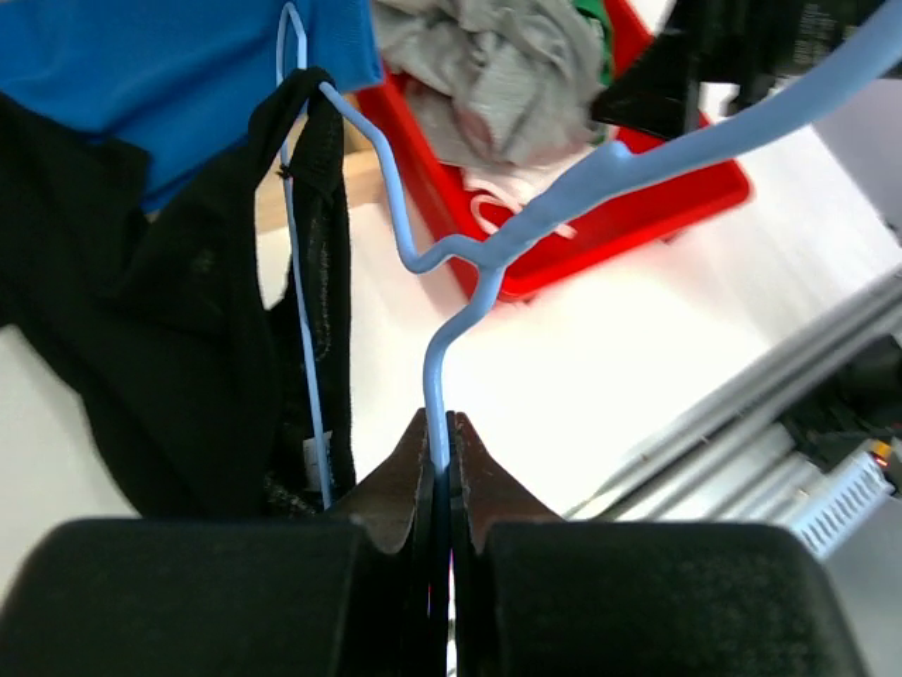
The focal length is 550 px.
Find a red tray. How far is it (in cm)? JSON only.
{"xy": [446, 212], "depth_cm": 40.0}
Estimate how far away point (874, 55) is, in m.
0.06
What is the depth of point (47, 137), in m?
0.34
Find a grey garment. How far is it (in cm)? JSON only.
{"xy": [509, 69], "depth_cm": 41.0}
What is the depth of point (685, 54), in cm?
31.3
